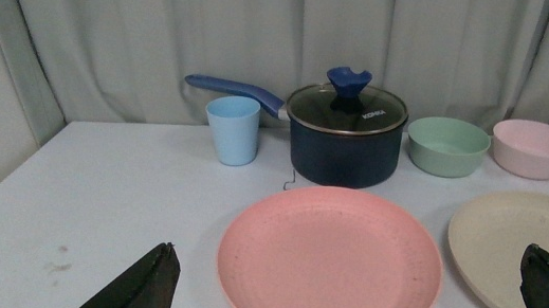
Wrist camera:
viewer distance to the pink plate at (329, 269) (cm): 45
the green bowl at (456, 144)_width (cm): 11
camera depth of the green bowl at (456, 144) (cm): 67
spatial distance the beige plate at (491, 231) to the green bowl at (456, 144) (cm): 20
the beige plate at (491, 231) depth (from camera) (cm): 50
